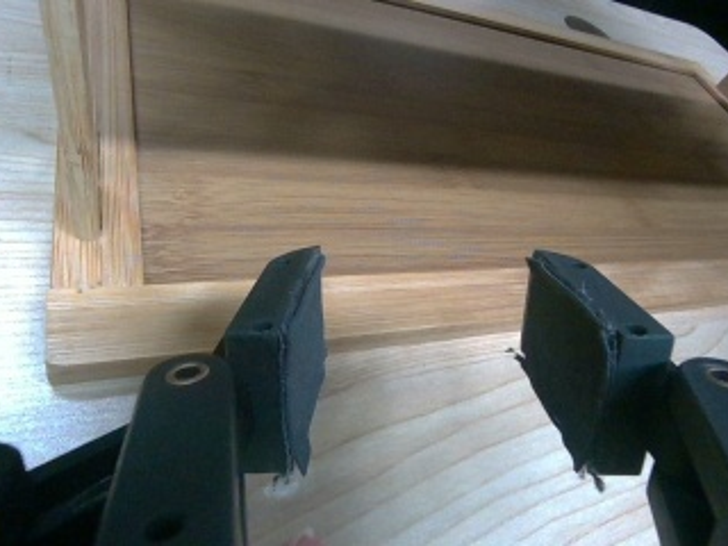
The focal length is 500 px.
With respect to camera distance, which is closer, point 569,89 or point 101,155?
point 101,155

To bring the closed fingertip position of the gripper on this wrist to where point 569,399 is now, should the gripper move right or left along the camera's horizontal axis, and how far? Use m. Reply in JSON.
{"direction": "right", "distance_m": 0.023}

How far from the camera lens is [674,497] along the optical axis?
0.07m

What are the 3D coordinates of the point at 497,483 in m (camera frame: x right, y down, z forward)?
(0.037, 0.058, 0.134)

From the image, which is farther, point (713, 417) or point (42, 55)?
point (42, 55)

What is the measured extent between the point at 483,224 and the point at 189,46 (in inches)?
5.31

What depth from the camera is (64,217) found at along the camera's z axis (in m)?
0.13

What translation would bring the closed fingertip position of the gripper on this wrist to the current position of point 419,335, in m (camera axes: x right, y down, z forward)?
(0.004, 0.011, 0.036)

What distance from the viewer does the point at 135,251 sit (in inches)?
5.12

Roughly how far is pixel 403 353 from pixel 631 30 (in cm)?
44.9

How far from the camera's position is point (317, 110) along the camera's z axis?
0.20 metres

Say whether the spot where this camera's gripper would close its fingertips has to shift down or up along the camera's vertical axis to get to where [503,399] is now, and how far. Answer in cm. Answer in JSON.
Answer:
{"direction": "down", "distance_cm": 3.2}

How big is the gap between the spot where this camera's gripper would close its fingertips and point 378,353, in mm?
38

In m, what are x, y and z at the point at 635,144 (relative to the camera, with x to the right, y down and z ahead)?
(0.160, -0.076, 0.285)

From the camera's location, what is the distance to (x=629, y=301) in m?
0.08

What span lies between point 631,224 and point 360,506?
0.19 meters

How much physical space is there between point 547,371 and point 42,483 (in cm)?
8.2

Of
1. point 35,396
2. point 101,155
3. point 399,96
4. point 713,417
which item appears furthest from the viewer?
point 399,96

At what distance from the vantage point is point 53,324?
0.11 m

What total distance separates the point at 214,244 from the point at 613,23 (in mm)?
450

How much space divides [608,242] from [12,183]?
0.22 meters

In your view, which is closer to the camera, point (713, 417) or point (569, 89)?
point (713, 417)

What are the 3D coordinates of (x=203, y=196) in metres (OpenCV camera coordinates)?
(-0.049, -0.024, 0.154)

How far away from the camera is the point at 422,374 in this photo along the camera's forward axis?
0.482 feet

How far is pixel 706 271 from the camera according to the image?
0.709ft

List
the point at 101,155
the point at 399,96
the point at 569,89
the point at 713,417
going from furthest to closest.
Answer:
1. the point at 569,89
2. the point at 399,96
3. the point at 101,155
4. the point at 713,417

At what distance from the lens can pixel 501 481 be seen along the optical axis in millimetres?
135
